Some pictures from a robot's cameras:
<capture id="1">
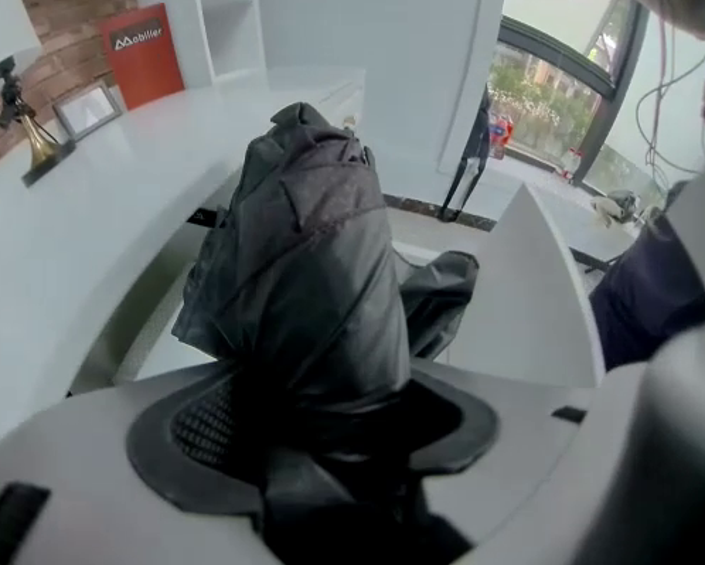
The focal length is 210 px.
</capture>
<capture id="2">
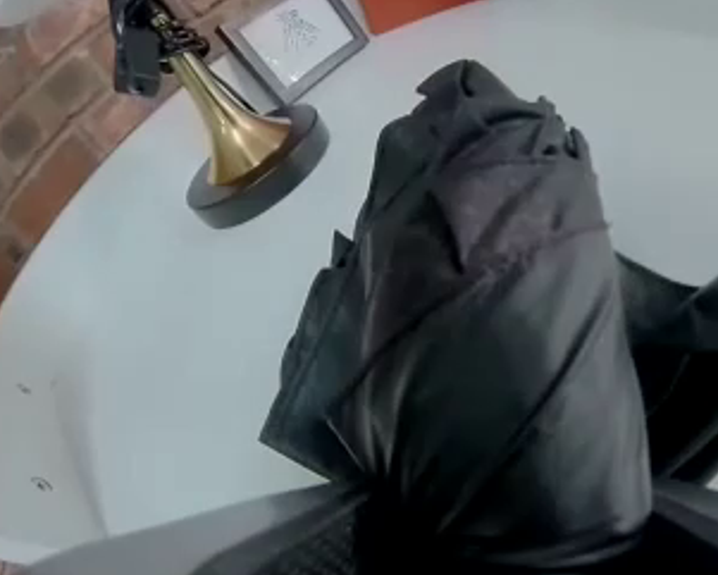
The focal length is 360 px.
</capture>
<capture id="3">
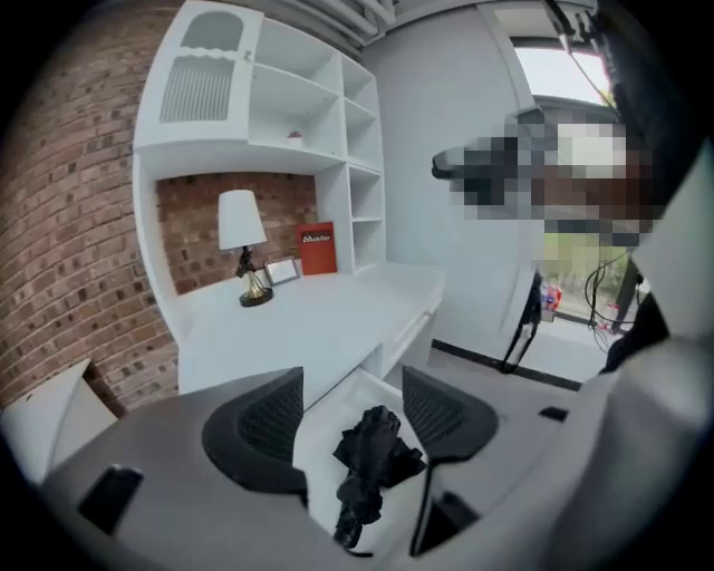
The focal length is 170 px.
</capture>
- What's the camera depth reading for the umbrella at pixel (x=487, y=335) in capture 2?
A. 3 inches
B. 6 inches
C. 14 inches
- A
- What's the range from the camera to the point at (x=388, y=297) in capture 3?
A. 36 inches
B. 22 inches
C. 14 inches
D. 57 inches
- B
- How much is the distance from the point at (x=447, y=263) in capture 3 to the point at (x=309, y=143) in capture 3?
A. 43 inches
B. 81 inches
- A
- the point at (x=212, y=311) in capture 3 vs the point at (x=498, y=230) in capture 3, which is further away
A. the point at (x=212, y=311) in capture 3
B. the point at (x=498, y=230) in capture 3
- B
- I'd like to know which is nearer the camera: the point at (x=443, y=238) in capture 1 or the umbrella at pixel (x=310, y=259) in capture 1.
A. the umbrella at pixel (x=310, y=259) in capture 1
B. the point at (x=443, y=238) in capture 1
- A
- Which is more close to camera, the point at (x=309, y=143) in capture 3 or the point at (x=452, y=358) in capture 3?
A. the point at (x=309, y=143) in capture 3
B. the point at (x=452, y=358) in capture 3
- A
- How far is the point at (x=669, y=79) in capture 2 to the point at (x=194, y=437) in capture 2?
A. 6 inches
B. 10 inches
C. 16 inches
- C
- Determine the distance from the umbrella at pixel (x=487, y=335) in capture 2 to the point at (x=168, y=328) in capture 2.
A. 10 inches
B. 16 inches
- A
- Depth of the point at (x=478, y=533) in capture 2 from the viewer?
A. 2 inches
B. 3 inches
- B
